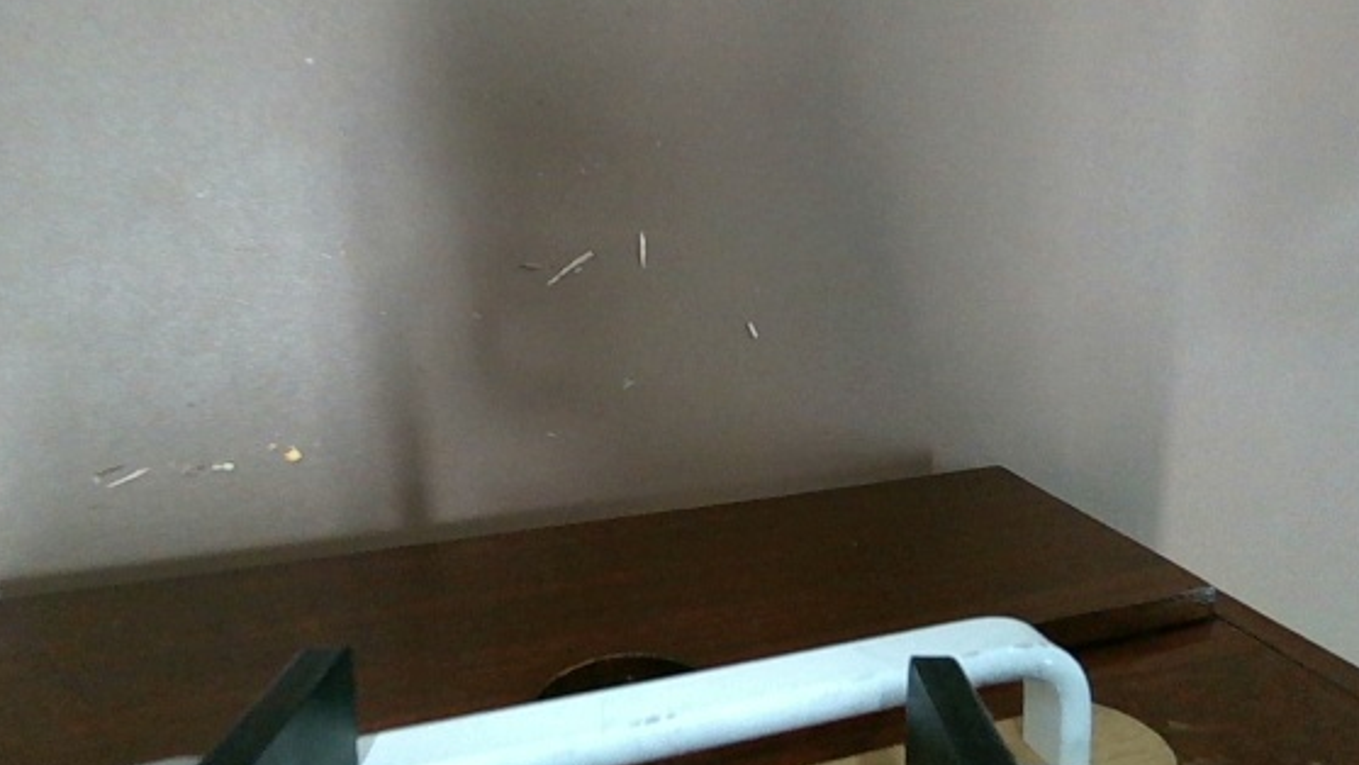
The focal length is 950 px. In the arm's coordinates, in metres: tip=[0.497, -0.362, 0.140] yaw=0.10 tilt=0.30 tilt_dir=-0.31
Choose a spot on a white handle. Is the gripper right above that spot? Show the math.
White handle: at (709, 717)
Where the gripper would land: (630, 679)
Gap right in the picture ≈ 0.012 m
Gap up in the picture ≈ -0.006 m
Picture right, in the arm's axes = (cos(yaw), sin(yaw)) = (cos(0.10), sin(0.10)) = (0.995, 0.100)
Picture up, in the arm's axes = (-sin(yaw), cos(yaw)) = (-0.100, 0.995)
Move = gap right × picture right + gap up × picture up = 0.012 × (0.995, 0.100) + (-0.006) × (-0.100, 0.995) = (0.013, -0.005) m
New position = tip + move = (0.497, -0.362) + (0.013, -0.005) = (0.510, -0.367) m
Length of the move = √(0.013² + (-0.005)²) = 0.014 m
Lined up (within 0.02 m)? 0.014 < 0.02, so yes
